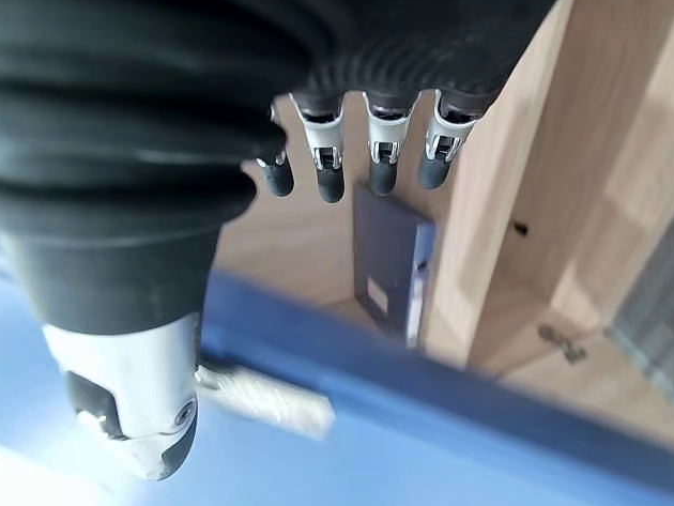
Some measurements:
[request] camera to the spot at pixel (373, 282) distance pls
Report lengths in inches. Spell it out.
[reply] Thirty inches.
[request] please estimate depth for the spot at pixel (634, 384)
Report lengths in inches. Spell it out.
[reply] Twenty-seven inches.
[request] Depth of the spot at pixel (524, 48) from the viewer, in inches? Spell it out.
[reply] Three inches.
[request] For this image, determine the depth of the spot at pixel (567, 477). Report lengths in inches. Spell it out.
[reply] Six inches.
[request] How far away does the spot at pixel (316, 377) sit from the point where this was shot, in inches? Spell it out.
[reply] Five inches.
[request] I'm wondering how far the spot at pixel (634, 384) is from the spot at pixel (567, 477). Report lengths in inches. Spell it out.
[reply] Twenty-nine inches.
